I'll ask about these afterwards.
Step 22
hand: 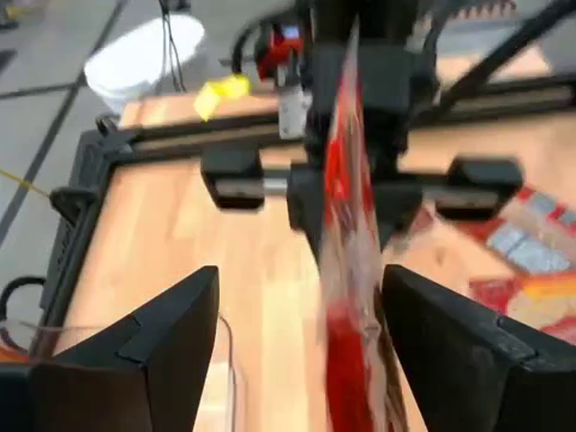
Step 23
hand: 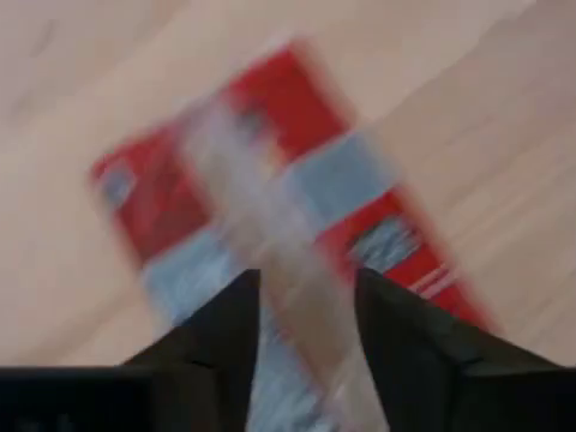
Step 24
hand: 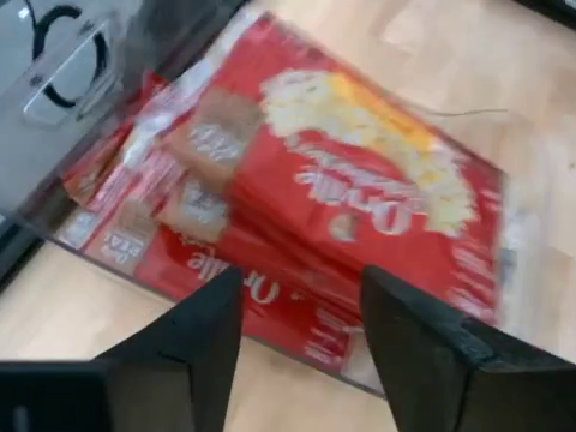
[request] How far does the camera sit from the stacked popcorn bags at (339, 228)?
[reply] 16.1 cm
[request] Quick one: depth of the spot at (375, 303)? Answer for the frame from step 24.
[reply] 9.5 cm
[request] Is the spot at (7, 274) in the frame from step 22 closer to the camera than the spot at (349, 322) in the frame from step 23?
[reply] No
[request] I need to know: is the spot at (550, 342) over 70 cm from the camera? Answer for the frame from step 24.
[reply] No
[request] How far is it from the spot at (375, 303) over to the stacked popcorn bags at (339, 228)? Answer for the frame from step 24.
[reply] 6.8 cm
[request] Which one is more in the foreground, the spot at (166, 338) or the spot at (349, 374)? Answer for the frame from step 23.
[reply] The spot at (166, 338)
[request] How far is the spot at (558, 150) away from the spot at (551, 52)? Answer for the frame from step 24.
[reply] 12.3 cm
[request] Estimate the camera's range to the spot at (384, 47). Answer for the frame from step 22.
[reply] 19.0 cm
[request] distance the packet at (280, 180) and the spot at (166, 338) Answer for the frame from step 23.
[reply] 9.9 cm
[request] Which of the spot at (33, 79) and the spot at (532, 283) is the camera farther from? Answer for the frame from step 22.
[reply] The spot at (33, 79)
